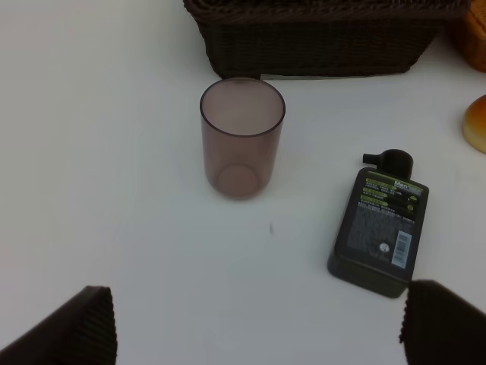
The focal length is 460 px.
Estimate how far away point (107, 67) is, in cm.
52.6
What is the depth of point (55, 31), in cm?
55.4
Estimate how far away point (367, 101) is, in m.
0.521
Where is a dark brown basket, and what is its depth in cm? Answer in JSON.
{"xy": [311, 46], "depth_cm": 48.6}
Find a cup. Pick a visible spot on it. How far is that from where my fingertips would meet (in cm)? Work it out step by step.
Where the fingertips would meet: pixel (259, 298), depth ≈ 12.4 cm
Cup: pixel (241, 137), depth ≈ 35.3 cm
Forward = object depth - fingertip depth = 35.3 - 12.4 = 22.9 cm
Right of the fingertips ≈ -0.8 cm
Down from the fingertips ≈ -6.8 cm
Distance = √(forward² + right² + down²) = √(22.9² + (-0.8)² + (-6.8)²) = 23.9 cm
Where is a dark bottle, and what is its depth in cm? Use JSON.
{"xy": [382, 224], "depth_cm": 38.9}
